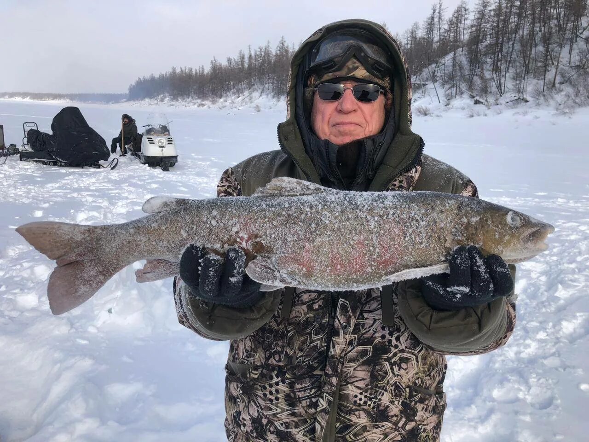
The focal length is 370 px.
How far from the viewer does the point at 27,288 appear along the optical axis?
14.1 ft

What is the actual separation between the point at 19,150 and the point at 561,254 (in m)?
16.3

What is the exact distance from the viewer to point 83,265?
85.0 inches

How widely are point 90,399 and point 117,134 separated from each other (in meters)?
22.3

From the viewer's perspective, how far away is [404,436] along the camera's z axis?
1919 mm

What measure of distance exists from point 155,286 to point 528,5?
46.8 metres

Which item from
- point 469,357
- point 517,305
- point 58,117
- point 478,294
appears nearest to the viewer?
point 478,294

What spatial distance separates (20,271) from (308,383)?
4.38m

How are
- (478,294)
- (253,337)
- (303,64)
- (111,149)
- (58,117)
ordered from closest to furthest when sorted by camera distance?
(478,294)
(253,337)
(303,64)
(58,117)
(111,149)

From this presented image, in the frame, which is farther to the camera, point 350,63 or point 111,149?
point 111,149

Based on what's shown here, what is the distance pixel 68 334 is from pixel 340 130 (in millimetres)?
3366

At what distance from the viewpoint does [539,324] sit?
407 centimetres

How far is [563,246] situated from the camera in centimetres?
599

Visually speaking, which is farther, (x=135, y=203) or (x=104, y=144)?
(x=104, y=144)

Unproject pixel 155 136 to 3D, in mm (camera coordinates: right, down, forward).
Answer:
(-4895, -2963, 13039)

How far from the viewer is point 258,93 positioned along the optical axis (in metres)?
59.1

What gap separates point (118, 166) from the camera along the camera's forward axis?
42.7 ft

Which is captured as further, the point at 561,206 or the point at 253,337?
the point at 561,206

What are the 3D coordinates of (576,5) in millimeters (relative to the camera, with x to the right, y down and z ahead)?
(24621, -18793, 32281)

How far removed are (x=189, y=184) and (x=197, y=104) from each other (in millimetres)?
60919

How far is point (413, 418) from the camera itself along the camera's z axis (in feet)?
6.30

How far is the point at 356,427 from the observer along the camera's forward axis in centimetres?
192

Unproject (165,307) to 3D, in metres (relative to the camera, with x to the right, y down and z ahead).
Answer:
(-1.51, 1.02, 4.34)
